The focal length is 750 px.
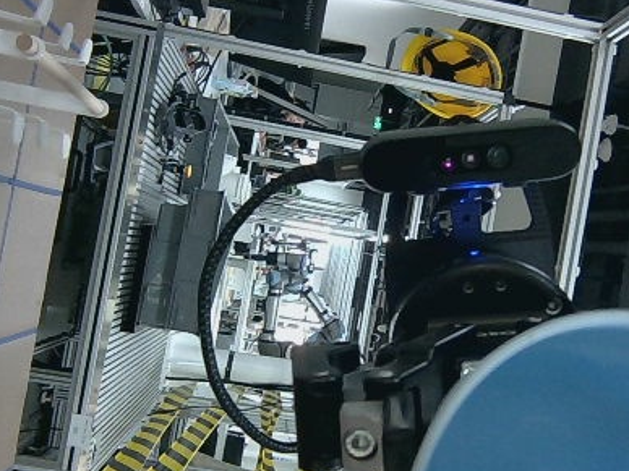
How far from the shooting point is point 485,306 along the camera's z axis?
0.892ft

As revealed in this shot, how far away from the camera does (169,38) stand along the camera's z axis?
1.855 metres

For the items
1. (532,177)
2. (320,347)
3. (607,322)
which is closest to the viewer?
(607,322)

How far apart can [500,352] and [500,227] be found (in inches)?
5.58

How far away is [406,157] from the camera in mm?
282

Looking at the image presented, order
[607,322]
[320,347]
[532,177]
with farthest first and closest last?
[532,177] > [320,347] > [607,322]

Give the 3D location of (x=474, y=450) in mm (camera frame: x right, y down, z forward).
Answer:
(36, 48, 165)

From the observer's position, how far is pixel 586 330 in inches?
6.23

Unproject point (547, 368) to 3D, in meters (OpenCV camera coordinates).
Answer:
(0.052, 0.029, 0.163)

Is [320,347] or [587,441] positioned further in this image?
[320,347]

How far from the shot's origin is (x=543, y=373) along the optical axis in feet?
0.537

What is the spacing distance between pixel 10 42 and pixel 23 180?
1.870 feet

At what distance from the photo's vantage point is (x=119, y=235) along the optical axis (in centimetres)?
177.8

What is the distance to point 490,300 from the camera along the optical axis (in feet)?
0.891

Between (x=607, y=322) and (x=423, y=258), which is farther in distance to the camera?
(x=423, y=258)

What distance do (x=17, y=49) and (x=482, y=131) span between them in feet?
1.500

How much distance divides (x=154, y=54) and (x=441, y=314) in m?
1.674

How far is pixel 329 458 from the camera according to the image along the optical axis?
0.205 meters

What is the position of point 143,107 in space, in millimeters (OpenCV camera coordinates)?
(-401, -301, 1809)

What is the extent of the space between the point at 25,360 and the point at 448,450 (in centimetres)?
125.5

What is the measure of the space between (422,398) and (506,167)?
0.374ft

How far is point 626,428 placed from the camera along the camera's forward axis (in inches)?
6.51
